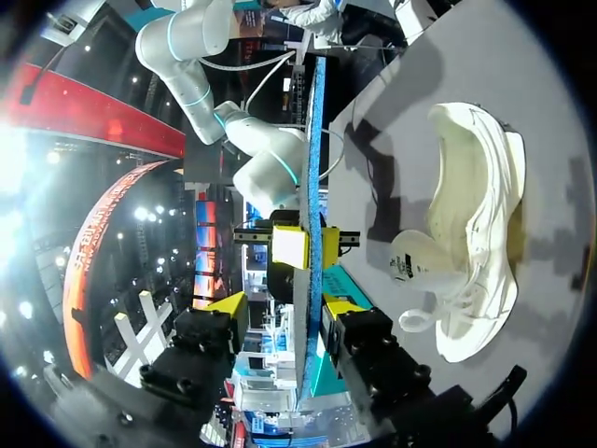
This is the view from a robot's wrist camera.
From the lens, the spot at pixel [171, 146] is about 409.0 centimeters away.
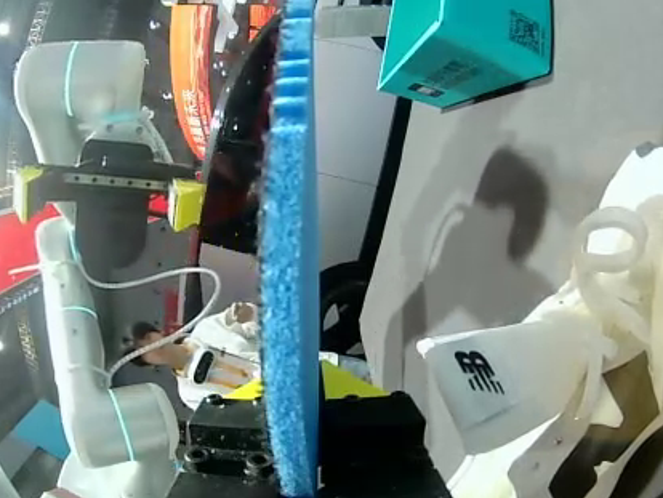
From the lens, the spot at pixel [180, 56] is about 414.8 centimeters away.
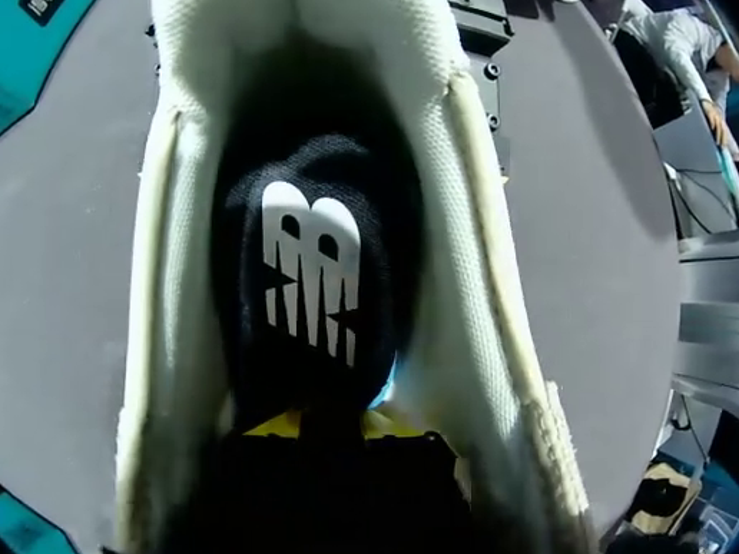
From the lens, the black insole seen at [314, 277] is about 9.6 centimeters away.
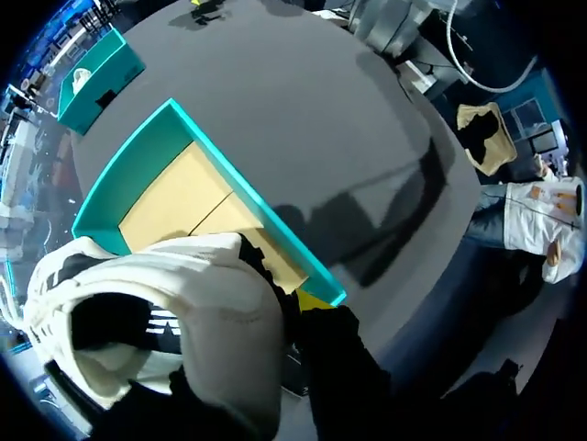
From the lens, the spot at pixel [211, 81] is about 35.9 centimeters away.
